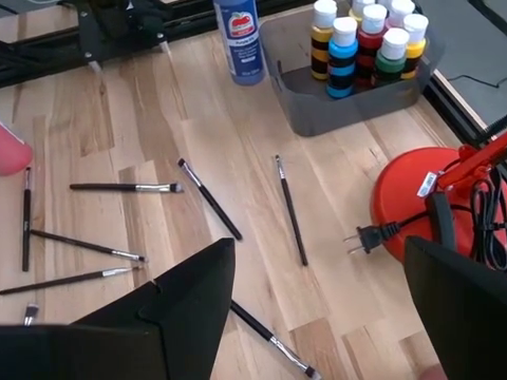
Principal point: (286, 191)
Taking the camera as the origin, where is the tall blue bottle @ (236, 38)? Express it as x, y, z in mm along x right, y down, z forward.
(-69, -185, 416)
